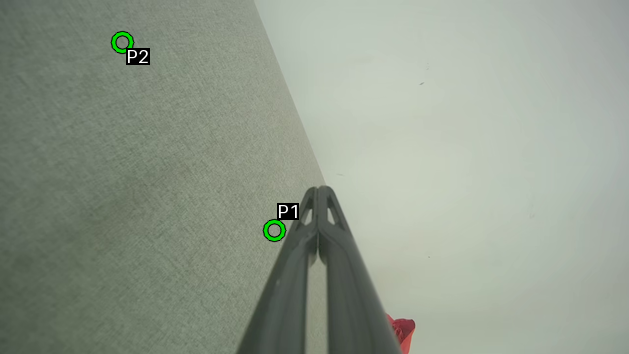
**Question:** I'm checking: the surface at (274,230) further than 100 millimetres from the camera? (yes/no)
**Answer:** yes

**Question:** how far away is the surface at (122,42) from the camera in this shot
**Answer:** 156 millimetres

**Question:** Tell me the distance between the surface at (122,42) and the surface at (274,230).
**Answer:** 226 millimetres

